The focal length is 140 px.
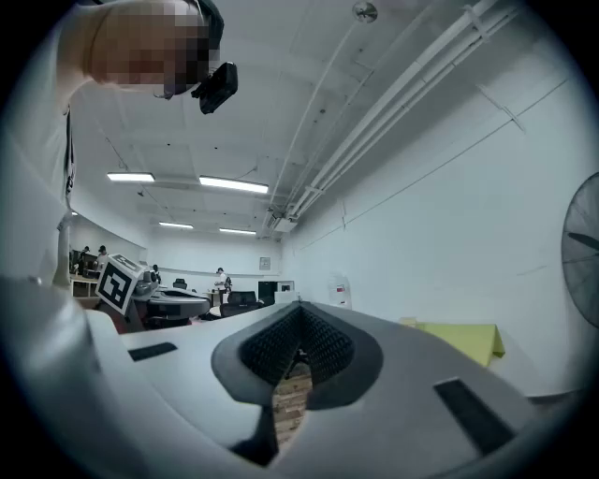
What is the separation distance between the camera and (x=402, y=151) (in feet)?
4.63

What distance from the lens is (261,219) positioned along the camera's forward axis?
5.45 meters

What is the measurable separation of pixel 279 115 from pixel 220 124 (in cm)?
113.1

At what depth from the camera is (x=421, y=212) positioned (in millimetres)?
1222

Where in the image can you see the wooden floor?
[291, 398]

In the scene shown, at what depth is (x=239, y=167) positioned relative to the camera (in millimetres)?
3101

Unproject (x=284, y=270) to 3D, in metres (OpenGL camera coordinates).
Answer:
(-0.690, -1.570, -6.041)

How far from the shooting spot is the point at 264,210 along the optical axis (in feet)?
15.78

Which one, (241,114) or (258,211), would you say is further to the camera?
(258,211)

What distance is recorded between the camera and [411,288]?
1245 millimetres

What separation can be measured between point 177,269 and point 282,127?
666.0 cm

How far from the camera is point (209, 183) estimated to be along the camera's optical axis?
231.7cm

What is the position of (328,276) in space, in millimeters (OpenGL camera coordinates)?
(485, -715, -2351)

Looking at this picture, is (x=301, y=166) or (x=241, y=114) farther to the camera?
(x=301, y=166)

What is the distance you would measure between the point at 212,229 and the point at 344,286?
227.32 inches

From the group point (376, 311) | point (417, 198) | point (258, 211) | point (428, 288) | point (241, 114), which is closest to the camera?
point (428, 288)

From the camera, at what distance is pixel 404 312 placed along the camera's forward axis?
125.7cm

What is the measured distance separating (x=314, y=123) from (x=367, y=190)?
1622 millimetres
